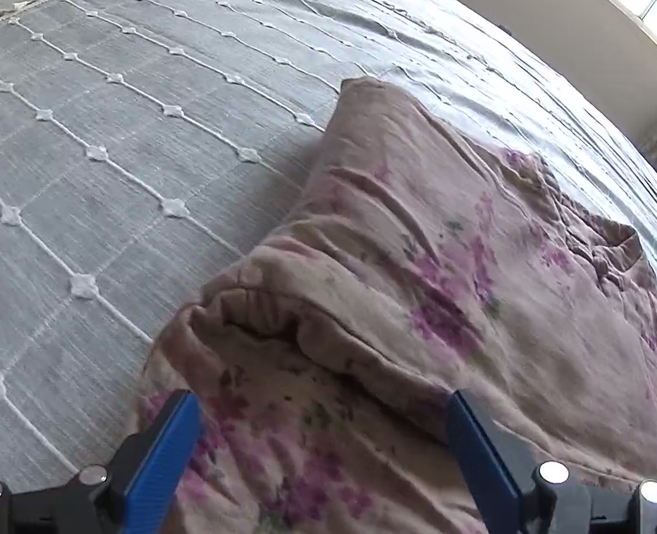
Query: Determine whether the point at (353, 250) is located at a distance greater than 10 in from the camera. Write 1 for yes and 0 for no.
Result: 0
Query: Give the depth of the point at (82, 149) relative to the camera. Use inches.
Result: Roughly 8.4 in from the viewpoint.
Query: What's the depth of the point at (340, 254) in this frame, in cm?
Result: It's 16.8 cm away.
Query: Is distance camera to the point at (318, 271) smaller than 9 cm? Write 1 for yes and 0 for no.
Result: 0
